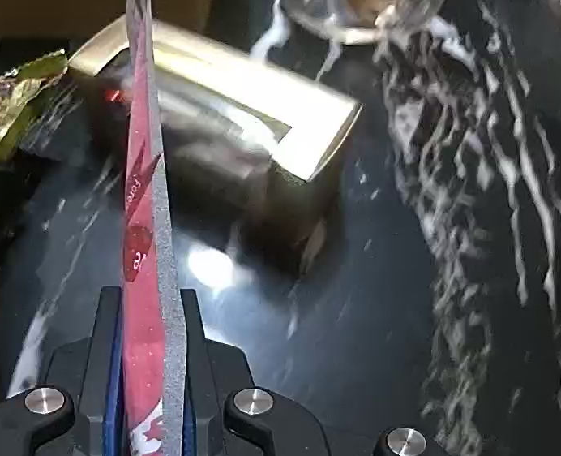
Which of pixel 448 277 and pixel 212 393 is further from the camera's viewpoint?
pixel 448 277

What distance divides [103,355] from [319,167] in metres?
0.084

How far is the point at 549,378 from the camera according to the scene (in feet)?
0.535

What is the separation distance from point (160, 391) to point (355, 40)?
0.723 feet

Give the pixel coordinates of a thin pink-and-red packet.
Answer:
(146, 185)

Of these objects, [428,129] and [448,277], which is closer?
[448,277]

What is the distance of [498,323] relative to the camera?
17.3 cm

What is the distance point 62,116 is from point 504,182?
0.202 meters

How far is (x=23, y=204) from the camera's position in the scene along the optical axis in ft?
0.576

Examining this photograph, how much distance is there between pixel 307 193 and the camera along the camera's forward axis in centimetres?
15.0

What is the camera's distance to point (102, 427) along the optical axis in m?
0.071

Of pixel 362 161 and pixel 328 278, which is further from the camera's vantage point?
pixel 362 161

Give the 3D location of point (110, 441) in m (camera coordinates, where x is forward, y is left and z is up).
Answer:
(0.069, 0.024, -0.034)

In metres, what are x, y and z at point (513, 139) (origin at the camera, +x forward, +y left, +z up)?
(0.226, -0.118, 0.039)

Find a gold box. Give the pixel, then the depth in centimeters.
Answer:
[238,118], 15.3 centimeters

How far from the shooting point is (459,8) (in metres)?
0.286

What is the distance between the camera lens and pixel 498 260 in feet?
0.615

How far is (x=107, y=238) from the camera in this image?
17.4 cm

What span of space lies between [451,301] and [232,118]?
0.103 meters
